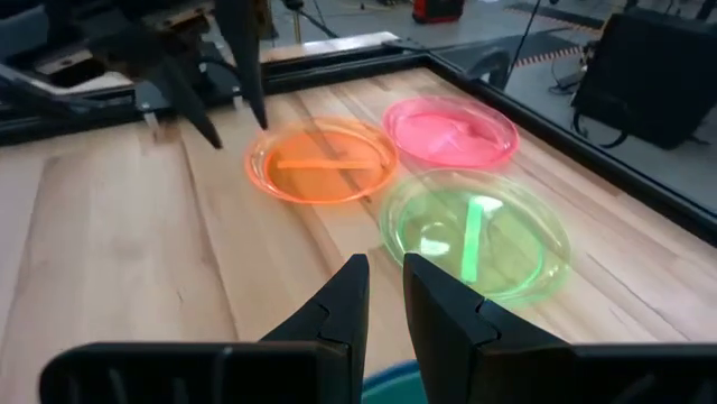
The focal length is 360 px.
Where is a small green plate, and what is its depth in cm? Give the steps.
Pixel: (462, 218)
Opposite edges: (390, 194), (568, 268)
Apparent size = √((568 − 390)² + (268 − 194)²) = 193 px
Real size ≈ 16.3 cm
Depth = focal length × real size / apparent size = 360 × 16.3 / 193 = 30.4 cm
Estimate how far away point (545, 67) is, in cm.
268.3
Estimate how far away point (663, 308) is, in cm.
26.8
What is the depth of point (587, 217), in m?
0.339
